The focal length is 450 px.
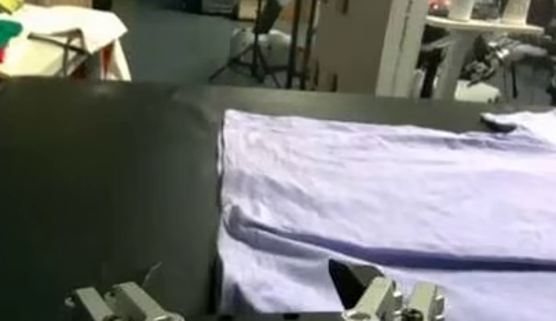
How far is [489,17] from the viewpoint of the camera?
154.3 centimetres

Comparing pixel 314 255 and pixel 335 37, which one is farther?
pixel 335 37

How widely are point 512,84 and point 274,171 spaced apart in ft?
13.451

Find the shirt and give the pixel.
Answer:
(435,207)

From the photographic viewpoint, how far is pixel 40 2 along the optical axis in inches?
72.56

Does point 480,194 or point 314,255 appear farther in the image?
point 480,194

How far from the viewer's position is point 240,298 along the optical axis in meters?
0.259

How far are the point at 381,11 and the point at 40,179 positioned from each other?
120.6 centimetres

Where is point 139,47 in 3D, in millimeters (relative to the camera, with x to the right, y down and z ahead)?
(-1279, -1039, 4052)

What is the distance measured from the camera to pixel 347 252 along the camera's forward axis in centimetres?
30.3

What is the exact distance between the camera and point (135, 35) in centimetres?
449.8

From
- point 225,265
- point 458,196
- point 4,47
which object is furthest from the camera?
point 4,47

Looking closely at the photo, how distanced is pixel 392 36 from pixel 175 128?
1.022 m

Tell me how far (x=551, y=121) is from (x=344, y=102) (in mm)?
268

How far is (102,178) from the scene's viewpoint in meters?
0.362

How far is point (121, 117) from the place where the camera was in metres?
0.479

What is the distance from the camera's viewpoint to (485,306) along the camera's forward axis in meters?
0.280

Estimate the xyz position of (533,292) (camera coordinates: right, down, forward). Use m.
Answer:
(0.159, 0.083, 0.299)
